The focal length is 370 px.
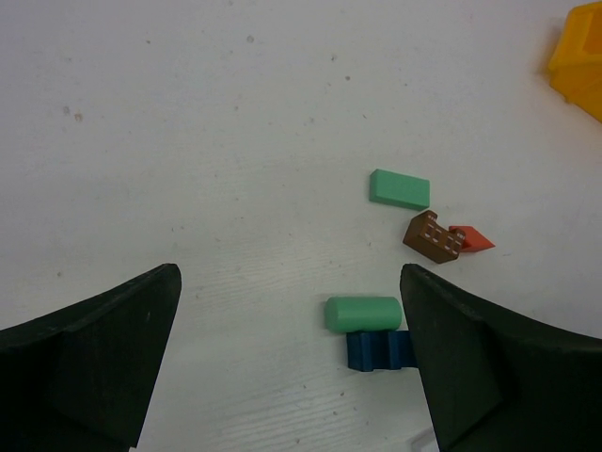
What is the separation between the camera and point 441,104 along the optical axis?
0.420 metres

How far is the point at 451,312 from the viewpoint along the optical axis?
97mm

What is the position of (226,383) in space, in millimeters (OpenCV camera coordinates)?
(-62, 119, 281)

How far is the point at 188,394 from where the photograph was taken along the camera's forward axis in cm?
27.2

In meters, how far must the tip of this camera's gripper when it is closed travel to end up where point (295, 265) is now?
0.174

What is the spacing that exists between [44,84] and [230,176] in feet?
0.558

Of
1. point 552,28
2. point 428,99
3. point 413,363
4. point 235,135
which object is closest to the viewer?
point 413,363

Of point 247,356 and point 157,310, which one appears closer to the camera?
point 157,310

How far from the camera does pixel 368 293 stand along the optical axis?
0.335 meters

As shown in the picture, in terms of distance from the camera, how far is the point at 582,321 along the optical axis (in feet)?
1.329

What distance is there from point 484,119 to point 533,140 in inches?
3.02

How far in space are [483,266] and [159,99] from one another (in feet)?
1.175

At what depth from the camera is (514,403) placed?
6.8 cm

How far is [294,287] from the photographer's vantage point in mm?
316

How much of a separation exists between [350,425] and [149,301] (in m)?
0.242

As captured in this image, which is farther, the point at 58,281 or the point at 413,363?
the point at 413,363

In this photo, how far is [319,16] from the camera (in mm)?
401

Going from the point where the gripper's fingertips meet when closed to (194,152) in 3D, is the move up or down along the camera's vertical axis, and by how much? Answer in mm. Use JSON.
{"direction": "up", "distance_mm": 92}

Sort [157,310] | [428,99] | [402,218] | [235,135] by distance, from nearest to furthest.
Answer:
[157,310] < [235,135] < [402,218] < [428,99]

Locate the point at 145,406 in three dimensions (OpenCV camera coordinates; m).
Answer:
(-0.053, 0.058, 0.119)

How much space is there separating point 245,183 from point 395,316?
17.4 cm

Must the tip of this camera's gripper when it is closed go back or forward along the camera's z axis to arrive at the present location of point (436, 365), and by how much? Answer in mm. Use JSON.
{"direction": "back", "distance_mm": 39}

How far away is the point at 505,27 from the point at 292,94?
0.335 m

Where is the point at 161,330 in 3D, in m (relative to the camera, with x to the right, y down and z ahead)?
(-0.052, 0.037, 0.131)

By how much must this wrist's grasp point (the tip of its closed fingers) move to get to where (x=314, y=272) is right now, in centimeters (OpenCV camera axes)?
(1.5, 1.4, 17.6)

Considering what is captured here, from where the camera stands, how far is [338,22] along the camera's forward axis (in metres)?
0.406

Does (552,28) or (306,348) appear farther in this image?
(552,28)
